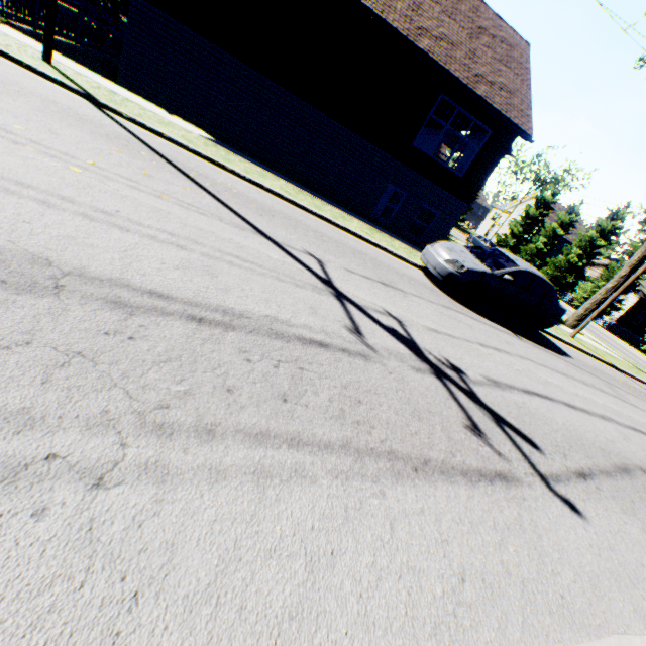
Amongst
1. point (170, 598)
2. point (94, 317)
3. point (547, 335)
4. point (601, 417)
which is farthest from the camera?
point (547, 335)

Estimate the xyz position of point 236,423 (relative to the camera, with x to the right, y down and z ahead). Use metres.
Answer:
(-0.56, 0.65, 2.09)

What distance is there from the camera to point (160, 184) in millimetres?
4984

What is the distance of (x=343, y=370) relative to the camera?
321 centimetres

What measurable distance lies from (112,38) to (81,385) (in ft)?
68.0

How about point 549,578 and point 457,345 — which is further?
point 457,345

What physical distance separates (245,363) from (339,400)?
0.86m

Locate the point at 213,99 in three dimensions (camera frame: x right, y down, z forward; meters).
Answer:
(-4.22, -8.61, 12.45)

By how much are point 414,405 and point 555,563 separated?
159 centimetres

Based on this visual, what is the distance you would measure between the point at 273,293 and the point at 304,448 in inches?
81.9

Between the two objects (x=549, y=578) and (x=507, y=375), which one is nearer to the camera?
(x=549, y=578)

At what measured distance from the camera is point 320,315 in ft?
13.0

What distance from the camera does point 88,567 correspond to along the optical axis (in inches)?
48.6

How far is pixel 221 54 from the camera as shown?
11758 millimetres

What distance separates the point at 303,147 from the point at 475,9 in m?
10.8

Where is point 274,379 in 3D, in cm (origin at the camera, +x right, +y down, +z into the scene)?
(-40, 45, 262)

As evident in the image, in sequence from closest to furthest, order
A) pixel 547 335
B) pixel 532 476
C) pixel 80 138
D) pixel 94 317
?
pixel 94 317
pixel 532 476
pixel 80 138
pixel 547 335

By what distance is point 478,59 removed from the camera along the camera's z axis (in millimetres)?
13836

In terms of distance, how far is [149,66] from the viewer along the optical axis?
38.5 feet

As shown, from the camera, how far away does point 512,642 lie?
1.82 meters

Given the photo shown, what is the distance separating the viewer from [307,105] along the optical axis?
506 inches

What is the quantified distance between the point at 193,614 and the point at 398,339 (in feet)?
12.4

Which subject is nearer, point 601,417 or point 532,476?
point 532,476
